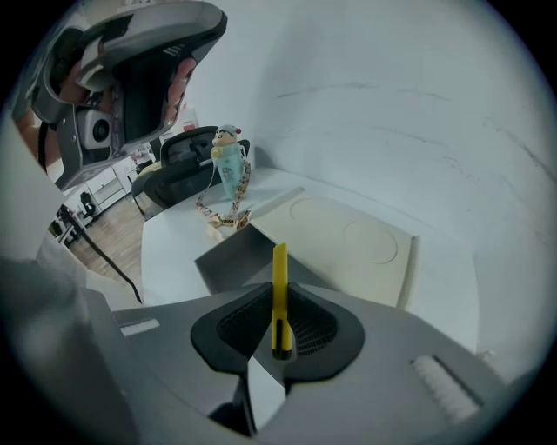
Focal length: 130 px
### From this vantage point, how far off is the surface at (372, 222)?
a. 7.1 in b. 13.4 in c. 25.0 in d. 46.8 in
a

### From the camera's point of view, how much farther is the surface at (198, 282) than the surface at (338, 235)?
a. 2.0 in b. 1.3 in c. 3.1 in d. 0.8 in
b

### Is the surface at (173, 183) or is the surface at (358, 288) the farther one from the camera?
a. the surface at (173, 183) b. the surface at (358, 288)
a

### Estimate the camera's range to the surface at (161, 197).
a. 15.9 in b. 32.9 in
a

